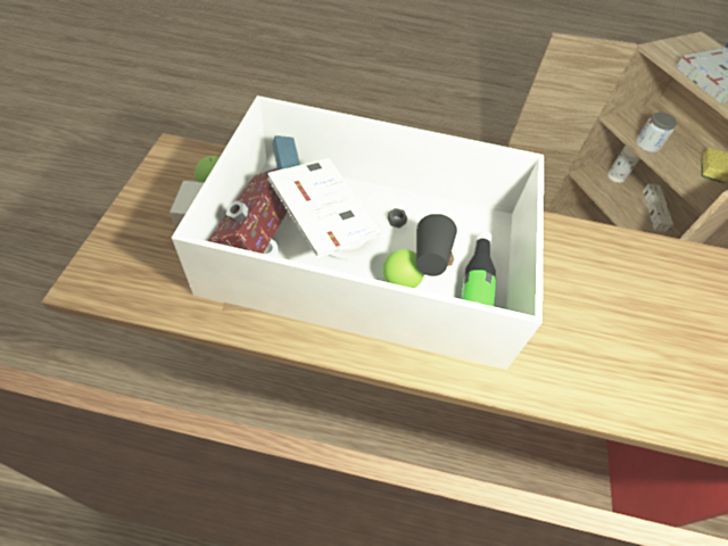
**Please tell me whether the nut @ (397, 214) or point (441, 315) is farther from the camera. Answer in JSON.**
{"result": "nut @ (397, 214)"}

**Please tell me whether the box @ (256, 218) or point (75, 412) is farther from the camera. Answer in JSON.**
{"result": "box @ (256, 218)"}

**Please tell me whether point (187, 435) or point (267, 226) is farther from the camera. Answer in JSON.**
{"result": "point (267, 226)"}

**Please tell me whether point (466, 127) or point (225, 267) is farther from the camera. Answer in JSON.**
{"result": "point (466, 127)"}

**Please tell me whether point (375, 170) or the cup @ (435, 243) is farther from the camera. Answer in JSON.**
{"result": "point (375, 170)"}

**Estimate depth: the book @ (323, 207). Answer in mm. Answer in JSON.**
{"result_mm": 926}

